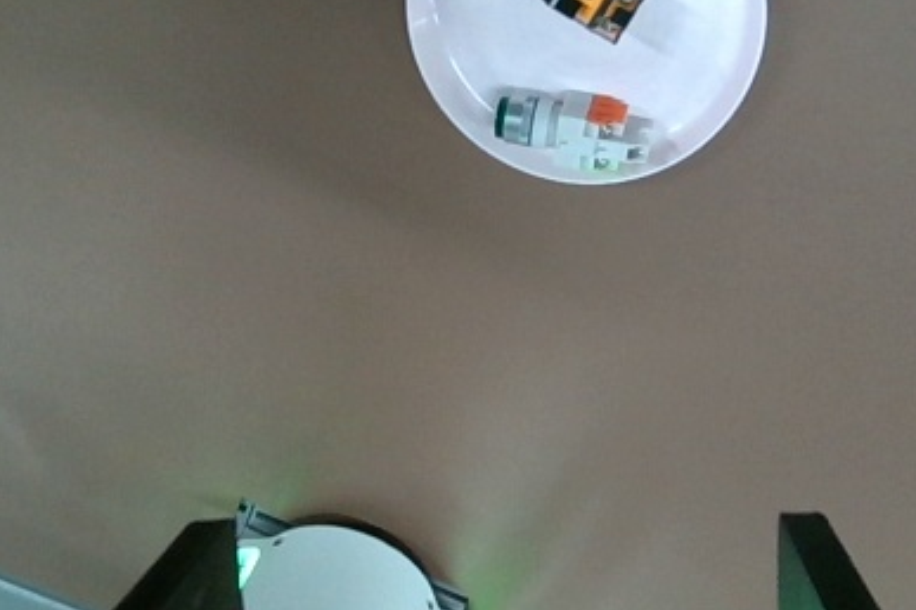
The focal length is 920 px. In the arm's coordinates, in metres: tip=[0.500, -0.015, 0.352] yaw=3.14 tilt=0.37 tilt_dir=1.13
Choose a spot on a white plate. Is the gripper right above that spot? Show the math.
White plate: pixel (486, 36)
Spot straight below the gripper: (648, 23)
Offset right in the picture ≈ -0.087 m
Offset up in the picture ≈ -0.009 m
Picture right, in the arm's axes = (cos(yaw), sin(yaw)) = (cos(3.14), sin(3.14)) = (-1.000, 0.002)
Picture up, in the arm's axes = (-sin(yaw), cos(yaw)) = (-0.002, -1.000)
Move = offset right × picture right + offset up × picture up = -0.087 × (-1.000, 0.002) + (-0.009) × (-0.002, -1.000) = (0.087, 0.009) m
Goal = tip + move = (0.500, -0.015) + (0.087, 0.009) = (0.587, -0.006) m
Length of the move = √(0.087² + 0.009²) = 0.087 m
Lined up (within 0.02 m)? 0.087 ≥ 0.02, so no
